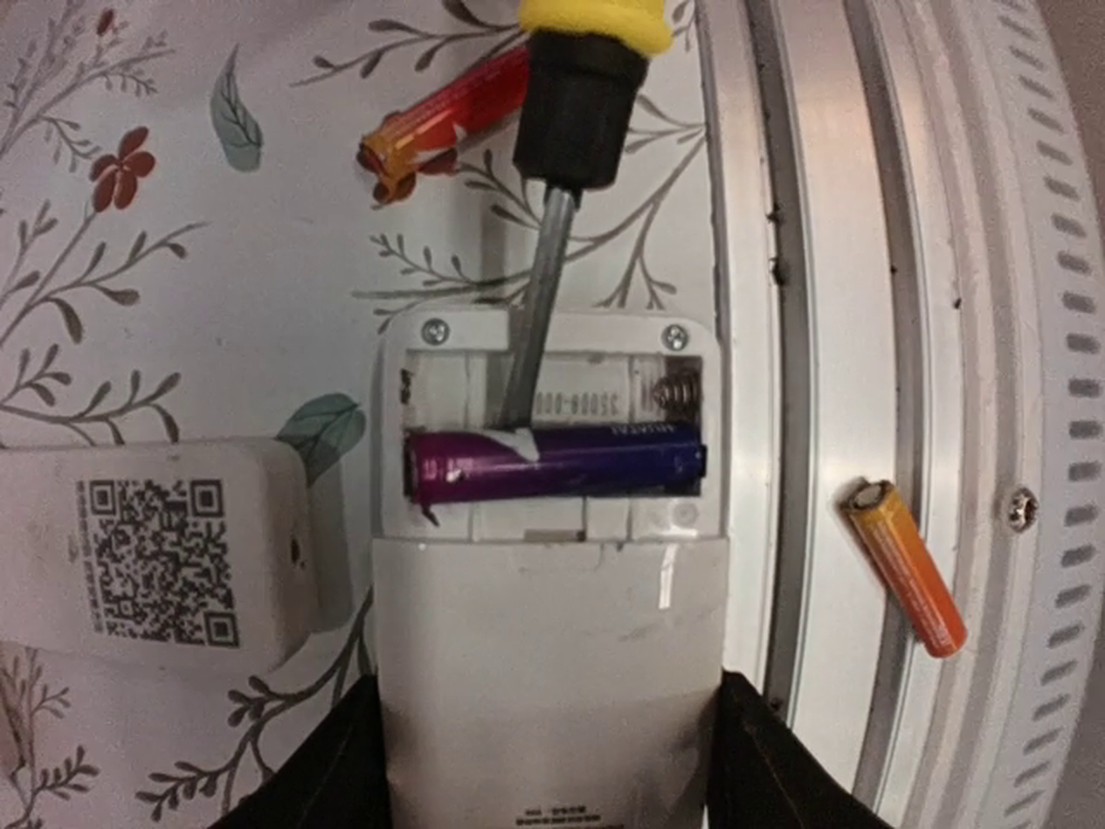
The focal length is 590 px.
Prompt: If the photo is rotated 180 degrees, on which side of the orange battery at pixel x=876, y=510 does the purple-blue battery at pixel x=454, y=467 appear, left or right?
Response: right

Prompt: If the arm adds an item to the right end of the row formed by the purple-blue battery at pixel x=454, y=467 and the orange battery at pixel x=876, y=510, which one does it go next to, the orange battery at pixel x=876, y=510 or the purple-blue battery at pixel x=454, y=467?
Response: the orange battery

